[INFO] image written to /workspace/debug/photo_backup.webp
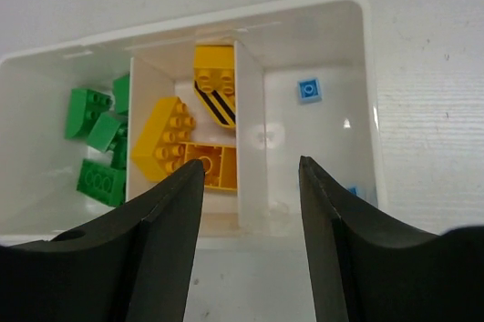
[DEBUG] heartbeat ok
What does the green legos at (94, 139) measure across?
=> 2.4 cm.
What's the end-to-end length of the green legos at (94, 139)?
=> 3.4 cm.
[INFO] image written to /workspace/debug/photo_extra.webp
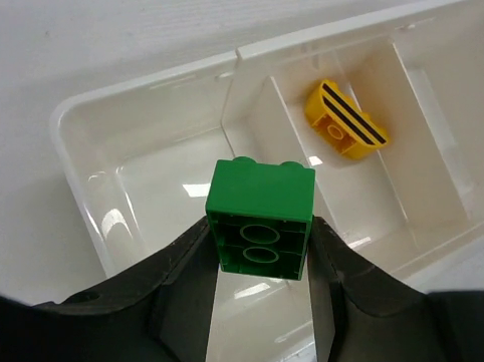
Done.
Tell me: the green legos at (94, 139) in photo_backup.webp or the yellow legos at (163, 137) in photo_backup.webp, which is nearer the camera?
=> The yellow legos.
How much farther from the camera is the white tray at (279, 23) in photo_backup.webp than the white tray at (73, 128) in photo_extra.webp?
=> 5.4 cm.
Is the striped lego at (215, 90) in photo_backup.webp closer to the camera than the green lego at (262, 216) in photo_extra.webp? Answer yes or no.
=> No.
